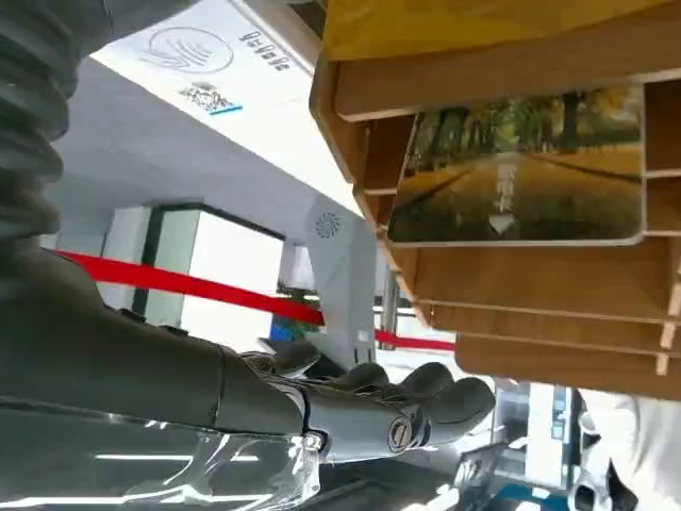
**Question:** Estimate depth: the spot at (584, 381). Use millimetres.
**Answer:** About 209 millimetres.

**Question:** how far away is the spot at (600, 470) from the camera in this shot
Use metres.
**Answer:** About 1.568 metres.

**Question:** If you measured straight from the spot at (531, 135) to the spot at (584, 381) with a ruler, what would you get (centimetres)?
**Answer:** About 15.4 centimetres.

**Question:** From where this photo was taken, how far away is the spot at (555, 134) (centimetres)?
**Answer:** About 10.2 centimetres.

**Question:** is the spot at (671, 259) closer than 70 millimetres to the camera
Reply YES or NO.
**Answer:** NO.

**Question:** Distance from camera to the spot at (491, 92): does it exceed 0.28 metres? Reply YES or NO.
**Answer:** NO.

